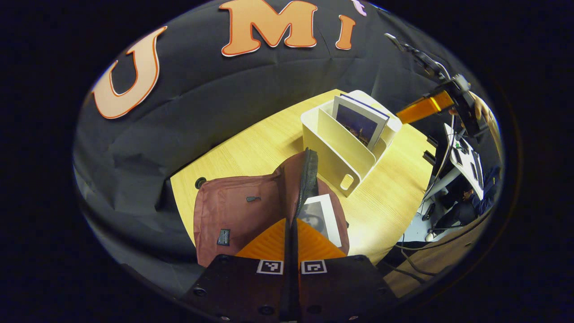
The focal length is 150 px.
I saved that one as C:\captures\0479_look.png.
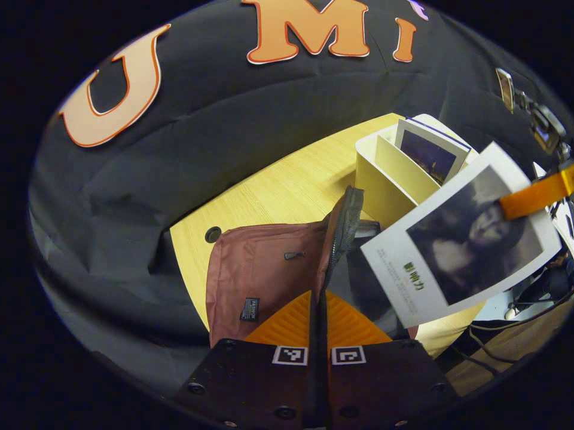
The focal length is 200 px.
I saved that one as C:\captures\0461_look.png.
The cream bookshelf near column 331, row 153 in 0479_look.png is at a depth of 34.8 centimetres.
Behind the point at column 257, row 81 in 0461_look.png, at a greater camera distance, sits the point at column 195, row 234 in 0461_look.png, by 19.1 centimetres.
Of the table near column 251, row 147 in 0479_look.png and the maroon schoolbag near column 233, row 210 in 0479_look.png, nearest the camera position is the maroon schoolbag.
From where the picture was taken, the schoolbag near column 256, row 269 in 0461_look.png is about 33.4 centimetres away.
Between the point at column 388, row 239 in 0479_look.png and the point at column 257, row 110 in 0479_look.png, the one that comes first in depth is the point at column 388, row 239 in 0479_look.png.
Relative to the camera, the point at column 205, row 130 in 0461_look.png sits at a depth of 38.5 centimetres.
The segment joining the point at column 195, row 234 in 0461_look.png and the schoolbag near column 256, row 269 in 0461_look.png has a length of 30.2 centimetres.
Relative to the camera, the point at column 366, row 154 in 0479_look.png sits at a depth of 35.9 centimetres.
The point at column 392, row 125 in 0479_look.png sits 40.3 centimetres from the camera.
